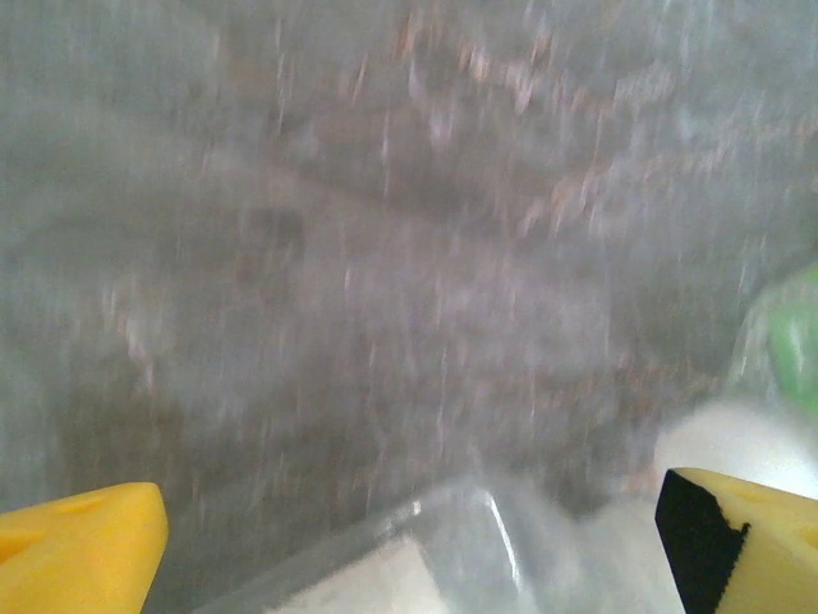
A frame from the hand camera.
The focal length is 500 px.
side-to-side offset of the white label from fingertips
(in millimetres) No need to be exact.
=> left: 5 mm
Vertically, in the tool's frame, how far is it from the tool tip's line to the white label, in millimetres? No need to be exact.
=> down: 48 mm
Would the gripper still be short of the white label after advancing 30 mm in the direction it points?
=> no
